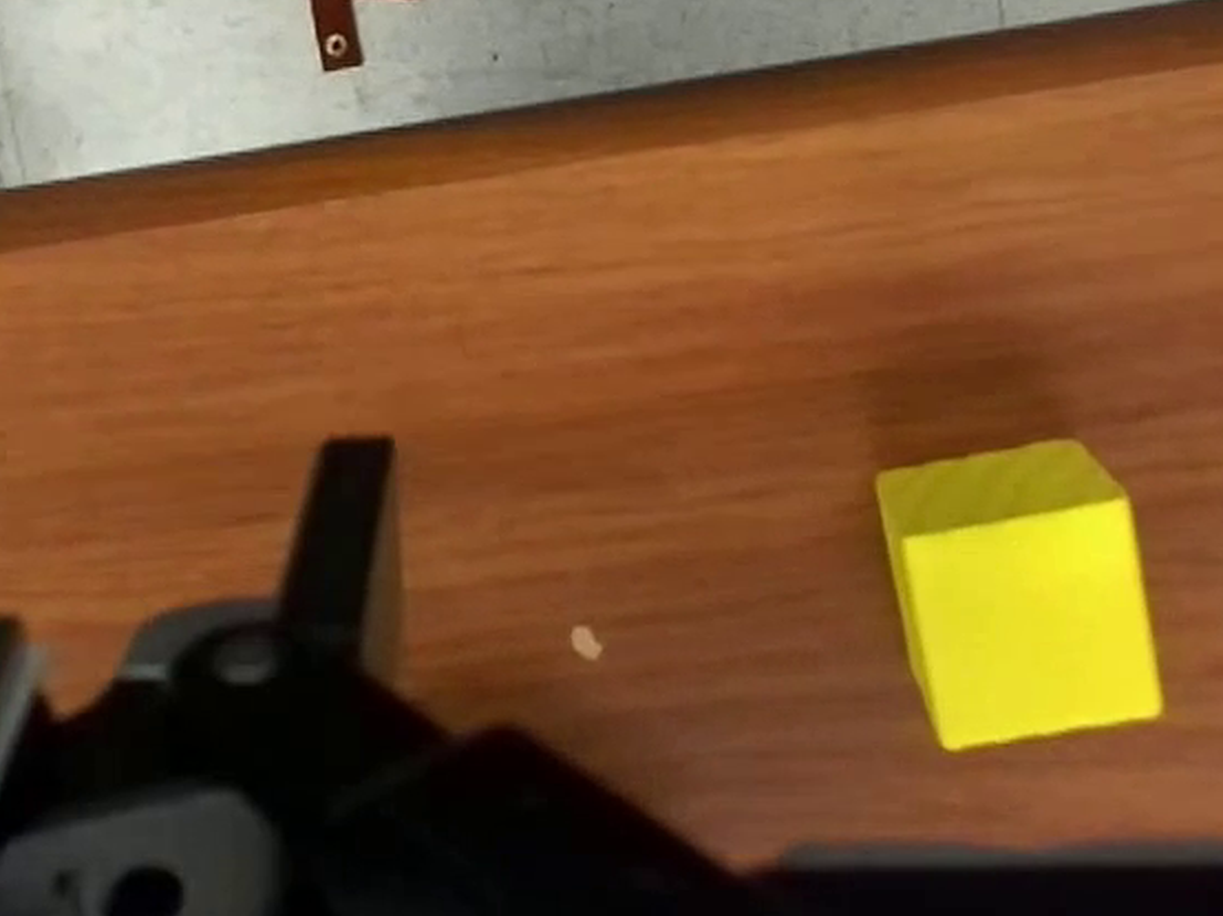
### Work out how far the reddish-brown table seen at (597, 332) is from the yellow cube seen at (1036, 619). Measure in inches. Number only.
2.9

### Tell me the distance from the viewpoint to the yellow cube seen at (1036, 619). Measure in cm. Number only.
21.0

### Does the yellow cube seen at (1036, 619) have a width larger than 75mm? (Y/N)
N

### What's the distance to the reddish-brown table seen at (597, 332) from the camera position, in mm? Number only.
237

